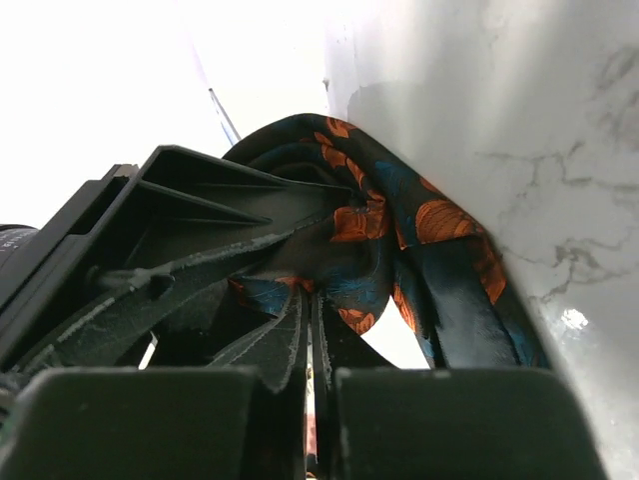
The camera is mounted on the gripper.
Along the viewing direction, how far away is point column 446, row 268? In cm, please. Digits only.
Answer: 10.8
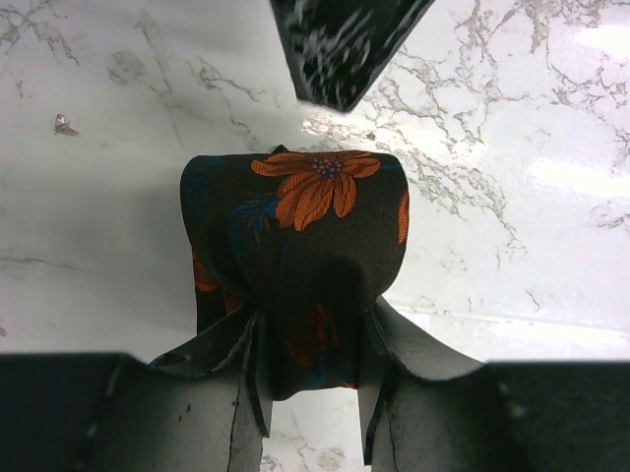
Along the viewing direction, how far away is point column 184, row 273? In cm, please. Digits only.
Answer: 16.2
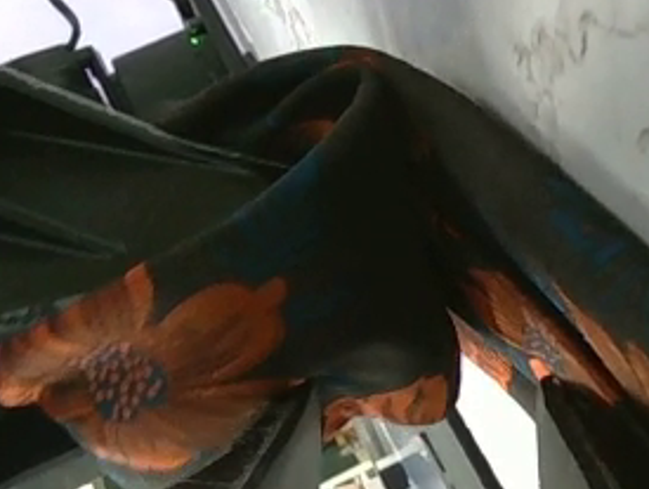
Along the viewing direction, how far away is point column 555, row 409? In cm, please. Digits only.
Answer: 11.7
